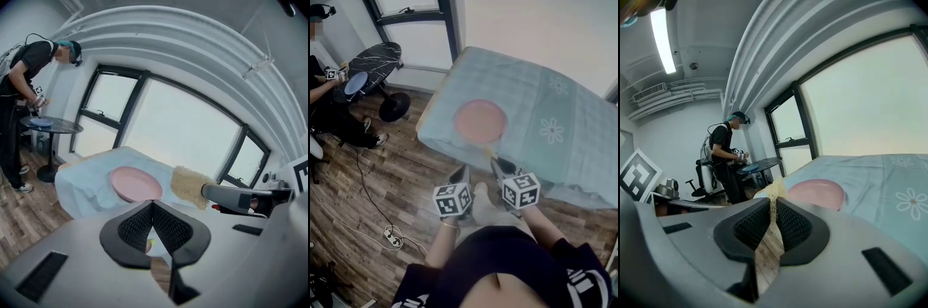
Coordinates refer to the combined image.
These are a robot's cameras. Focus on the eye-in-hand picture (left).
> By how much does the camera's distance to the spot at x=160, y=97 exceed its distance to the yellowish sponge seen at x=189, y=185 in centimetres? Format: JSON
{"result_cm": 98.1}
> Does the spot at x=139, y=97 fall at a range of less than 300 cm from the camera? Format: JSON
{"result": true}
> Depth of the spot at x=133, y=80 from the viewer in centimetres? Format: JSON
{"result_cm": 109.7}
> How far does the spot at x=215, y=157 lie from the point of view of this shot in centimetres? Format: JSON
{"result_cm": 119.8}
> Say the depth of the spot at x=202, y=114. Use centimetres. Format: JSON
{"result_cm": 111.0}
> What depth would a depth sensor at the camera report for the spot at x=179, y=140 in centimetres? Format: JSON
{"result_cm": 121.0}
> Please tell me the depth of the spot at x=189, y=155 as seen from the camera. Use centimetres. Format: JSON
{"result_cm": 123.0}
